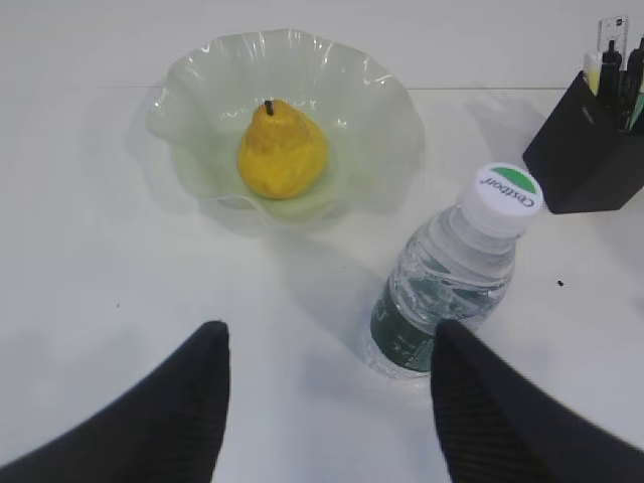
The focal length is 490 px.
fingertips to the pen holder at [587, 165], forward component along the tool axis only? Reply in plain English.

29.6 cm along the approach axis.

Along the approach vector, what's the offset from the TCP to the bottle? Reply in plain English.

It's 12.0 cm.

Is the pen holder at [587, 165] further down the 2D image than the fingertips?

No.

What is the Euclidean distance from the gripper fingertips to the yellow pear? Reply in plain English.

It measures 26.3 cm.

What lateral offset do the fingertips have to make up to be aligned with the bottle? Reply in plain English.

6.1 cm right to line up with the bottle.

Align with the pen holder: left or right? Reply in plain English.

The pen holder? right.

